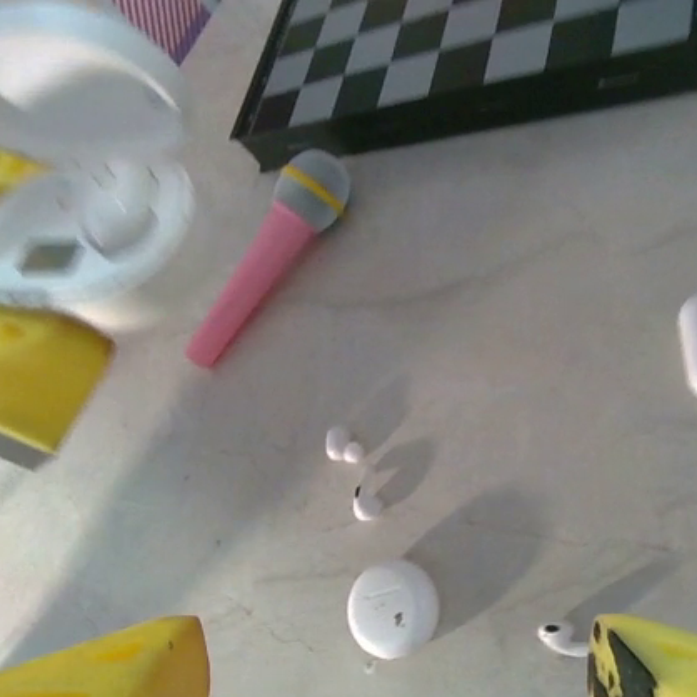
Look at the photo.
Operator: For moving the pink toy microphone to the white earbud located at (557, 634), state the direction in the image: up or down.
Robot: Down.
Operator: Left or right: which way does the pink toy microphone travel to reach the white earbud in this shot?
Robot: Right.
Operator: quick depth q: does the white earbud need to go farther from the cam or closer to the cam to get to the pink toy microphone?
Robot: Farther.
